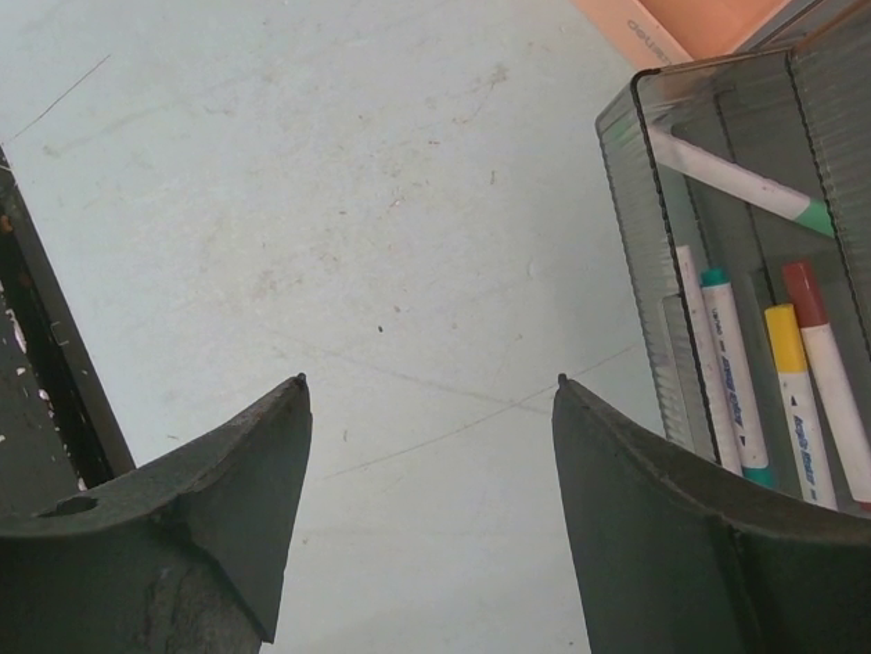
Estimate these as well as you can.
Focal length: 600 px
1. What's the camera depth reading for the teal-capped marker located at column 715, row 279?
Estimated at 26.5 centimetres.
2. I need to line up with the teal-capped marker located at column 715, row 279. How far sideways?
12.6 centimetres right, roughly.
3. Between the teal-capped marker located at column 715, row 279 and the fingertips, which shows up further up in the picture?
The teal-capped marker located at column 715, row 279 is further up in the picture.
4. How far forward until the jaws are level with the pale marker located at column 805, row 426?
Approximately 5.0 centimetres.
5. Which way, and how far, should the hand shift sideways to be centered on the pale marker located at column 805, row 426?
16.8 centimetres right, more or less.
